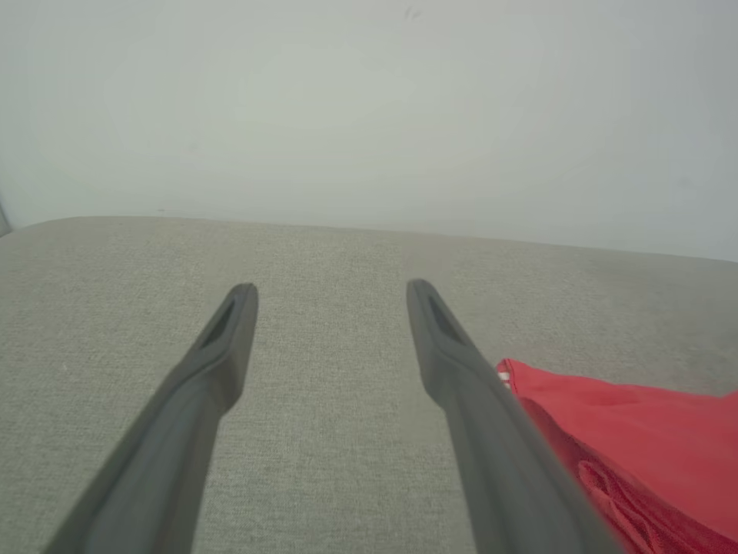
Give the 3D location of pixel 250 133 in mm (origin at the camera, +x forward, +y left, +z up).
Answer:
(579, 186, 226)

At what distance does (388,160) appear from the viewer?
61.8 cm

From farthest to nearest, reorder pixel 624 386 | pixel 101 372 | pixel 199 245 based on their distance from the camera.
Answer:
1. pixel 199 245
2. pixel 624 386
3. pixel 101 372

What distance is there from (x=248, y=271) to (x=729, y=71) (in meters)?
0.79

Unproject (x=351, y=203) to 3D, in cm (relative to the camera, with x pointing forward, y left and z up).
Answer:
(65.5, 3.0, 12.9)

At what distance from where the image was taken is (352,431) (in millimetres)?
240

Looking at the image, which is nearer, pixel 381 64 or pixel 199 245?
pixel 199 245

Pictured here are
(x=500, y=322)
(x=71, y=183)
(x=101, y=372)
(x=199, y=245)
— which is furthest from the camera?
(x=71, y=183)

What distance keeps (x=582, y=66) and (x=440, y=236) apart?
1.163ft

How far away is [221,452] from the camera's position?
0.22m

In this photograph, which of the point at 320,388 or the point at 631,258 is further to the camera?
the point at 631,258

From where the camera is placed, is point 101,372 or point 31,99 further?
point 31,99

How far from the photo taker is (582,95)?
586 mm

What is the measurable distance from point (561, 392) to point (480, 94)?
0.47 m

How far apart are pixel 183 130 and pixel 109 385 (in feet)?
1.51

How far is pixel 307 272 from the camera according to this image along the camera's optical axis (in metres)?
0.38

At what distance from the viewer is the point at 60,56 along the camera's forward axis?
497 mm

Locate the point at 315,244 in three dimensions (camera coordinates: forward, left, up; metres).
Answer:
(0.446, 0.063, 0.039)

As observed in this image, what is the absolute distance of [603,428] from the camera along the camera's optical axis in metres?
0.23

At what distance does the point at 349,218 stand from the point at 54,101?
493mm

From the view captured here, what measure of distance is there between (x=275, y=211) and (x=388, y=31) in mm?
329

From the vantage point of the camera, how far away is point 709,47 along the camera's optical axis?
0.56m

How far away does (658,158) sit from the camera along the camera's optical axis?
651 mm
